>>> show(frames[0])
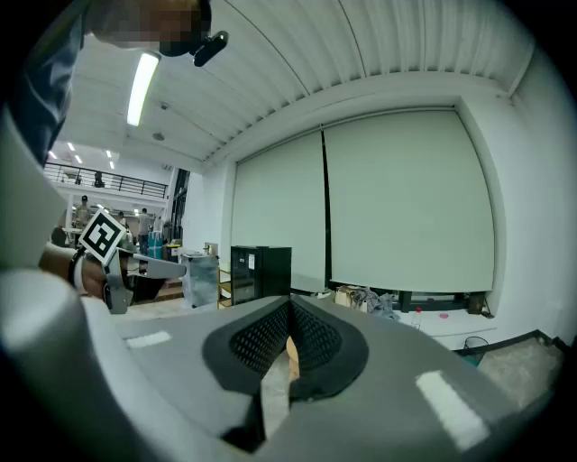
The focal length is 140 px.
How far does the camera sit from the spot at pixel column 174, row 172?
5.03 m

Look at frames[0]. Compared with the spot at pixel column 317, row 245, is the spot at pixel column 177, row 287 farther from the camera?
yes

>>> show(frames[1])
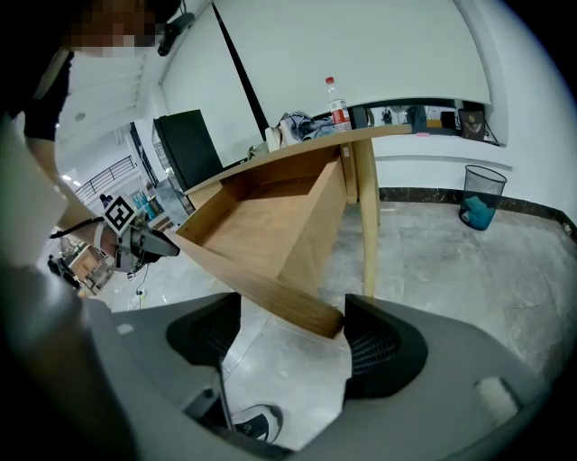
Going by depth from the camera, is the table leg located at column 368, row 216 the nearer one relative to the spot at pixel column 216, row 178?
yes

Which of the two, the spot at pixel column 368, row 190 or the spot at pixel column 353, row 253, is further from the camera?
the spot at pixel column 353, row 253

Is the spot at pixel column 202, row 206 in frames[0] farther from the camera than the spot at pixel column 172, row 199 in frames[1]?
yes

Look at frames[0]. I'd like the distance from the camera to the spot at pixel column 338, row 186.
1.37 m

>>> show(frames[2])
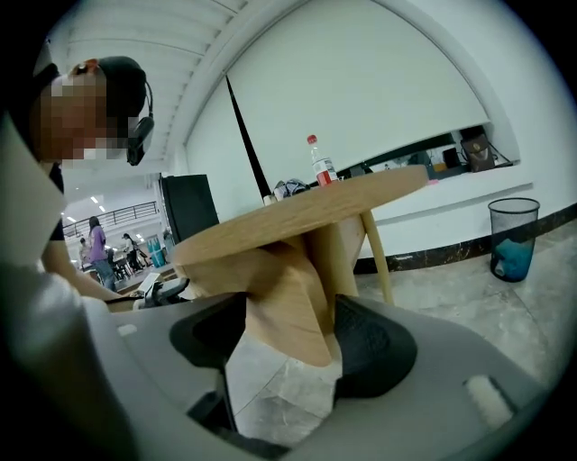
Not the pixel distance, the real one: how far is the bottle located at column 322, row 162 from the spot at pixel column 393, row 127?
0.60 m

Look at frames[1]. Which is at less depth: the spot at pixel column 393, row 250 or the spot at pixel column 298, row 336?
the spot at pixel column 298, row 336

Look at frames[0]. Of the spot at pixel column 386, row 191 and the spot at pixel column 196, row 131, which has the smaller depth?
the spot at pixel column 386, row 191

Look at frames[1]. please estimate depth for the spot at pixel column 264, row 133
1.10 m

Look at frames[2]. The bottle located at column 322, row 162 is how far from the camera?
0.38 m

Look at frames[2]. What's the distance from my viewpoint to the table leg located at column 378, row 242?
0.37 m

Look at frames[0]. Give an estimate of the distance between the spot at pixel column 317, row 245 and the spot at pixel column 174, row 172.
7.48 m

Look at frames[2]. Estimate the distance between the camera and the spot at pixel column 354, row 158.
0.74 m

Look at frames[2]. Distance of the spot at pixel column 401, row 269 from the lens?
0.56 m

